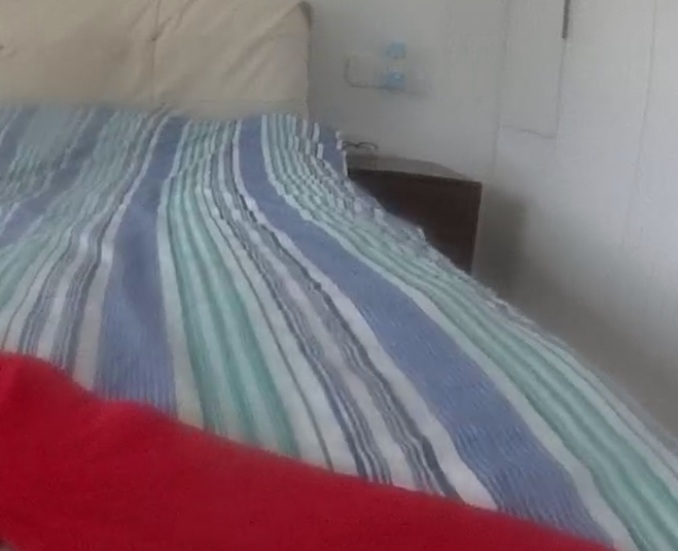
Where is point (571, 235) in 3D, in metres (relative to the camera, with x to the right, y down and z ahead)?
(0.595, -0.130, 1.565)

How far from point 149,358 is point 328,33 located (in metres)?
1.602

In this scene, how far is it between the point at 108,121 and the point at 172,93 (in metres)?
0.210

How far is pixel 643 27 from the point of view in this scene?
1.235 m

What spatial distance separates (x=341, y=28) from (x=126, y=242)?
4.343 ft

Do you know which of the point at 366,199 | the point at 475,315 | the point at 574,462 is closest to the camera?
the point at 574,462

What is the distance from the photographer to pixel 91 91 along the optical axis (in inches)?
60.13

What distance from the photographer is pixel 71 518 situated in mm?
246

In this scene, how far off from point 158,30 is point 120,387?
1.431 meters

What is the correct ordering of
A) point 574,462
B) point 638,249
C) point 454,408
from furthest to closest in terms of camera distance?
point 638,249
point 454,408
point 574,462

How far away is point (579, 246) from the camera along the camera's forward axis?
1.522 meters

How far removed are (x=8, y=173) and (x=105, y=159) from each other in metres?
0.211

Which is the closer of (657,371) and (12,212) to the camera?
(12,212)

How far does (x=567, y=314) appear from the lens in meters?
1.568

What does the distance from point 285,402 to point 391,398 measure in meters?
0.065

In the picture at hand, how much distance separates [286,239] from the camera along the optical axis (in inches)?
28.83

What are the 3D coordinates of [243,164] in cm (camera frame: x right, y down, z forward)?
(-18.8, -23.3, 128.9)

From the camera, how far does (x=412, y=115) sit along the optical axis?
1924mm

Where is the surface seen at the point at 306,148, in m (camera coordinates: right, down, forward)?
(-0.068, -0.294, 1.446)

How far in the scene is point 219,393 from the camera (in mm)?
378

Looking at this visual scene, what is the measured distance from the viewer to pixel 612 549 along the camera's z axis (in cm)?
26.2

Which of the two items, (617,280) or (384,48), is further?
(384,48)

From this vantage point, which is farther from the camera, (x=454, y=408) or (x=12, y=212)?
(x=12, y=212)
